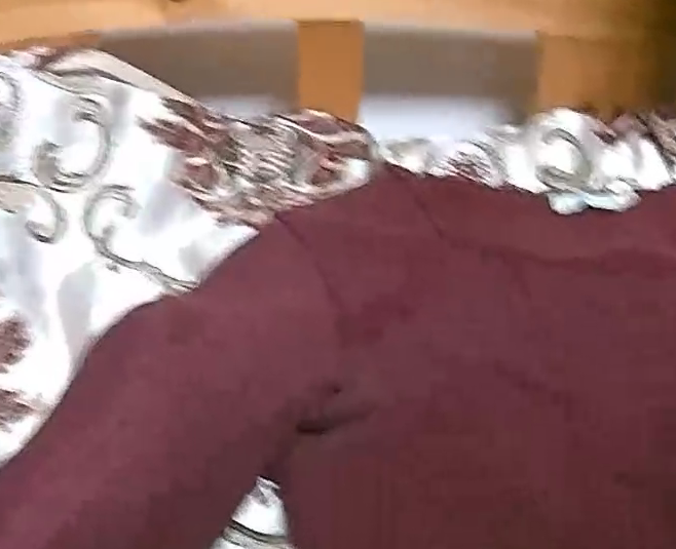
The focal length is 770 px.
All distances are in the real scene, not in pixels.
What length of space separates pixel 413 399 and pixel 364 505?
0.203ft

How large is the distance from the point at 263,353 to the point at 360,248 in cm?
10.3

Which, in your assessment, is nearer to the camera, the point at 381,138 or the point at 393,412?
the point at 393,412

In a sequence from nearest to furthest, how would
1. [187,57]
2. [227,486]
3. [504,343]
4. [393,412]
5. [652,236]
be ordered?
[227,486] < [393,412] < [504,343] < [652,236] < [187,57]

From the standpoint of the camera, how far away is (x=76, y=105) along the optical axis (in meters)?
0.489

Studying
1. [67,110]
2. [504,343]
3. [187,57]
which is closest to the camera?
[504,343]

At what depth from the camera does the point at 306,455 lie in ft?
1.015

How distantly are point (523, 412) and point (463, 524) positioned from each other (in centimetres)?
7.4

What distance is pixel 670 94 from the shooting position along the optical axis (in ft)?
1.995

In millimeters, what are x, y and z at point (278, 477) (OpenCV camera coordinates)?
(-24, 83, 304)

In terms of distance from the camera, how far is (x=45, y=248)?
42.4 cm

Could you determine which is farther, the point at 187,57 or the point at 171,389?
the point at 187,57

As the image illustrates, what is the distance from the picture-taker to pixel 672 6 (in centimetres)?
57.8

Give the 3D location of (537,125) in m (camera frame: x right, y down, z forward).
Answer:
(0.153, -0.119, 0.572)

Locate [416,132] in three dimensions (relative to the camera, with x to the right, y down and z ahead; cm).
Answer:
(6.4, -11.6, 61.2)

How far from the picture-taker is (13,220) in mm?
423

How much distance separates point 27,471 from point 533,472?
212 mm

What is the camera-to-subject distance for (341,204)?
17.87 inches

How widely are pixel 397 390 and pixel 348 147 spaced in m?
0.244

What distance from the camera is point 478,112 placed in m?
0.613

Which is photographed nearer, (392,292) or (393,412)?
(393,412)

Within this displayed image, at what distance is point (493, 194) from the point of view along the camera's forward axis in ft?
1.535

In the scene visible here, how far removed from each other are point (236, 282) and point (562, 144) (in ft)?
0.936
